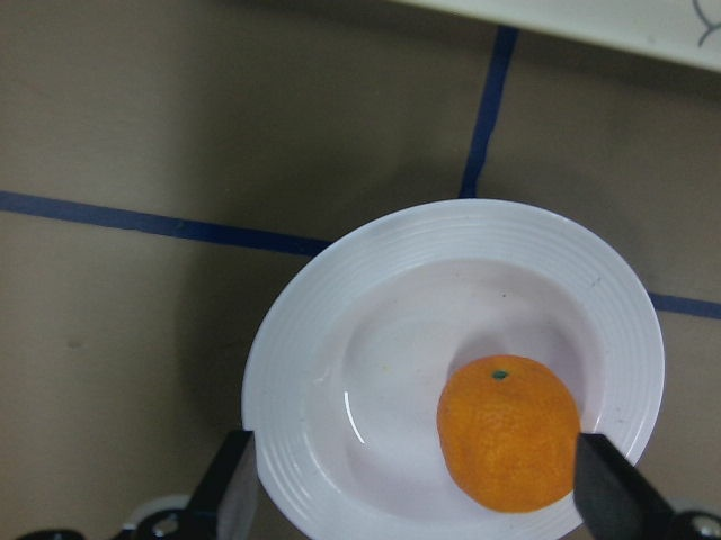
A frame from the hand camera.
The picture puts the spot at pixel [493, 164] at a depth of 26 cm.
Between the spot at pixel [499, 170] and the spot at pixel [542, 524], the nearer to the camera turns out to be the spot at pixel [499, 170].
Along the camera's viewing axis, the spot at pixel [178, 401] is 29 cm out.
The distance between the lens and the spot at pixel [662, 134] is 27 cm.
From the lens, the spot at pixel [359, 419] is about 29 cm away.
Looking through the camera, the spot at pixel [356, 434] is about 29 cm away.
